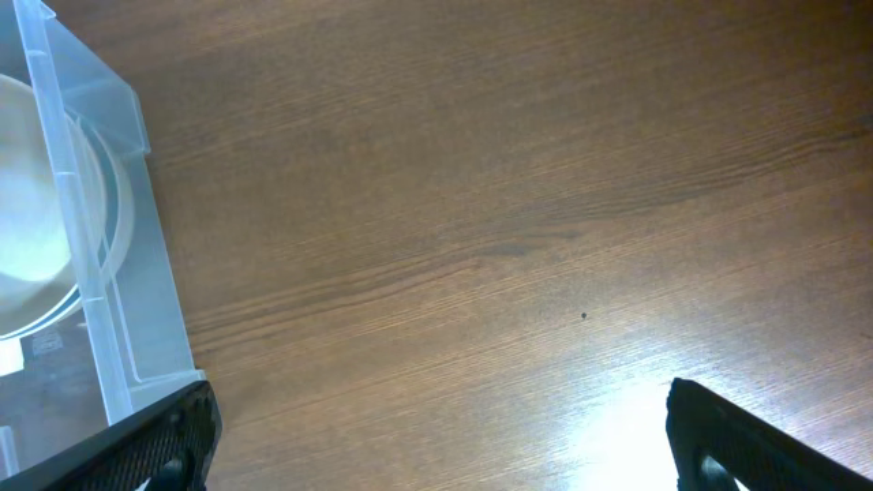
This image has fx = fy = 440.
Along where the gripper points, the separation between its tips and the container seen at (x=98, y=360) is 136 mm.
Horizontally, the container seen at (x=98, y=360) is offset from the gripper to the left.
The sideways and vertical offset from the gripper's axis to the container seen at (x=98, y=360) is 200 mm left and 101 mm down.
